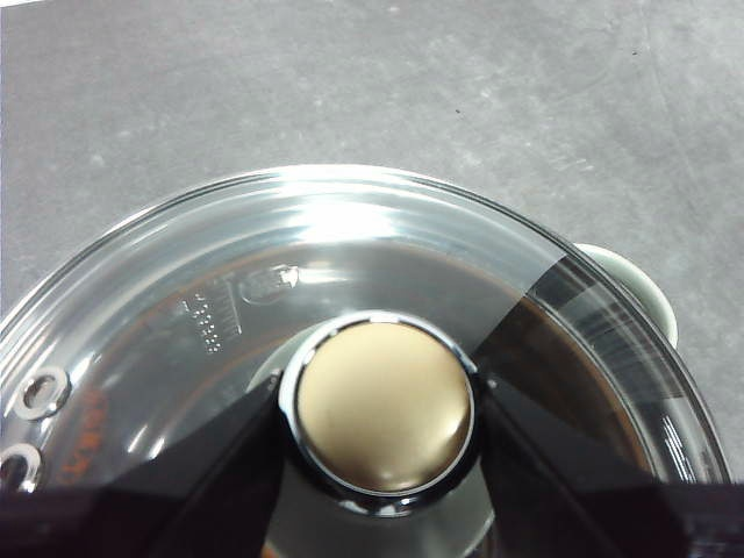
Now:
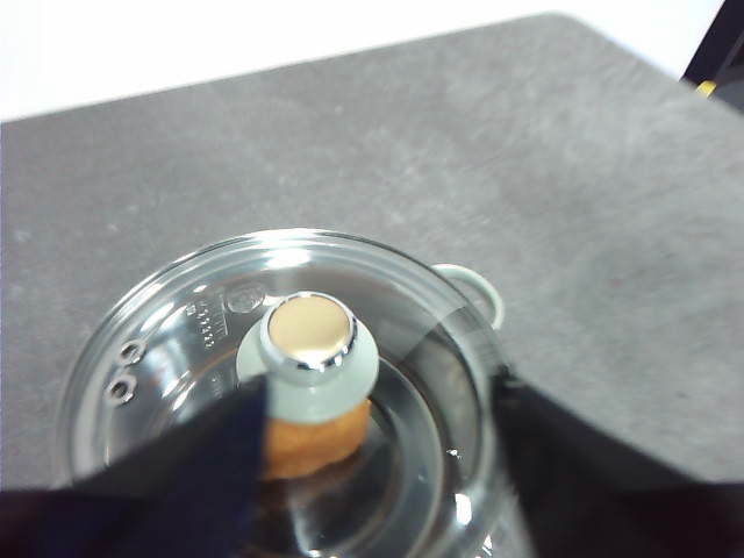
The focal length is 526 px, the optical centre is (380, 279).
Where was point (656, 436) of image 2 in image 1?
out of view
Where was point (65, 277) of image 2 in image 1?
[33, 225]
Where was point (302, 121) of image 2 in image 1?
[347, 24]
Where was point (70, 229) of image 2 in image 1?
[43, 159]
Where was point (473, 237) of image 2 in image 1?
[573, 188]
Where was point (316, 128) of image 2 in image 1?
[365, 33]
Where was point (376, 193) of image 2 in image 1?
[442, 123]
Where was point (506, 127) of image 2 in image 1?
[611, 40]
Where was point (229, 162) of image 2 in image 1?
[251, 75]
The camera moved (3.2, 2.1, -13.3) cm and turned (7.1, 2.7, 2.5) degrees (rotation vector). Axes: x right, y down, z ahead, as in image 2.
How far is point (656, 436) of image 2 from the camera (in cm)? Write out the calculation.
Same point in image 1: out of view, so can't triangulate
Depth ≈ 44.4 cm
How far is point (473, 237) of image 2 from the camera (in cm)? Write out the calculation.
Same point in image 1: (573, 188)
Lens distortion: small
Without the rotation = (573, 188) rotated by (-7.1, -2.7, -2.5) degrees = (540, 247)
Shift in x = 540 - 473 = 67 px
Pixels from centre = 540 - 380 = 160 px
Depth = (focal length · move right - pixels from centre · move ahead) / shift = (526 · 3.2 - 160 · (-13.3)) / 67 = (1683.2 - (-2128)) / 67 = 3811.2 / 67 = 56.9 cm
